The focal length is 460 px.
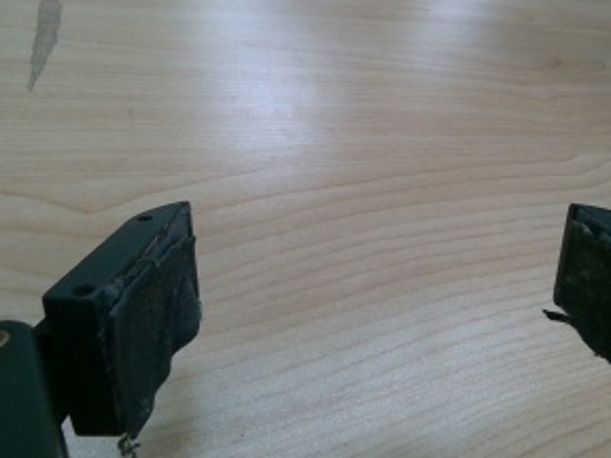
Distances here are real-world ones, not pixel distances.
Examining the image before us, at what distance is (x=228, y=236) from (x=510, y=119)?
0.17m

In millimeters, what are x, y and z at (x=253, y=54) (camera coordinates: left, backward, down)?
(25, -227, -86)

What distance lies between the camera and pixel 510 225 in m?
0.18

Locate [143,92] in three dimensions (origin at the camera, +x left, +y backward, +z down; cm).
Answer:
(6.6, -19.1, -5.6)

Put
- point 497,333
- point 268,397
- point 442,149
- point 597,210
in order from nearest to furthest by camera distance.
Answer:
point 597,210 → point 268,397 → point 497,333 → point 442,149

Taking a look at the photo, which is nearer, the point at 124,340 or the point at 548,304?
the point at 124,340

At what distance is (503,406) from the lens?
0.424 feet

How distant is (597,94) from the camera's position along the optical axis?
0.28m

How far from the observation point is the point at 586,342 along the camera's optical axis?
8.8 cm

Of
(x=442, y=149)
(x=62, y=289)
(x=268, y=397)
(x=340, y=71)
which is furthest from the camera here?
(x=340, y=71)

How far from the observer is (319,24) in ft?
0.86

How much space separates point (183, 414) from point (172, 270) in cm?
4.8

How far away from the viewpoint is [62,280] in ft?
0.22

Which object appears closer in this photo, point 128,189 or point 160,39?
point 128,189

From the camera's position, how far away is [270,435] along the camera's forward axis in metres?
0.11

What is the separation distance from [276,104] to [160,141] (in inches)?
2.17

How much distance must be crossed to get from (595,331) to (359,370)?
63 millimetres

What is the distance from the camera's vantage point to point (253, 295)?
0.452 ft

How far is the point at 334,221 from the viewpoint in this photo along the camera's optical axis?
0.16 metres

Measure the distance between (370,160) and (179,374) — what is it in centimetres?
11.3

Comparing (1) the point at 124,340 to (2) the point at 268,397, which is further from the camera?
(2) the point at 268,397

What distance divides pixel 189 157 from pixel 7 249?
64mm

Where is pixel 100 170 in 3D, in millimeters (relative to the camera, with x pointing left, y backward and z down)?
(69, -159, -20)
